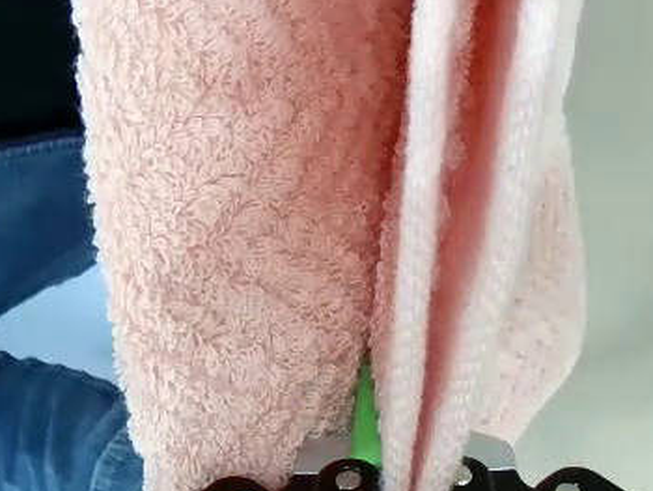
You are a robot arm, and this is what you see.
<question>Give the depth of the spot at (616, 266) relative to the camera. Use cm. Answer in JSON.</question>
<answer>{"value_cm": 49.6}</answer>
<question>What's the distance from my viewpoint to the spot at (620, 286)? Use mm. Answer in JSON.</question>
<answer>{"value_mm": 499}</answer>
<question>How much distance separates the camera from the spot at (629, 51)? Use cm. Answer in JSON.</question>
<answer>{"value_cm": 44.5}</answer>
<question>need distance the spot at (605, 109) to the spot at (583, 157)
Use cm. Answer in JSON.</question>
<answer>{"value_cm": 4.2}</answer>
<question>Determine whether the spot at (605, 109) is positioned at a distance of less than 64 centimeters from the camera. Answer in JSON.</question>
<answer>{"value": true}</answer>
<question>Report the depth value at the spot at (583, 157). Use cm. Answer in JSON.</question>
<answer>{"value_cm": 48.6}</answer>
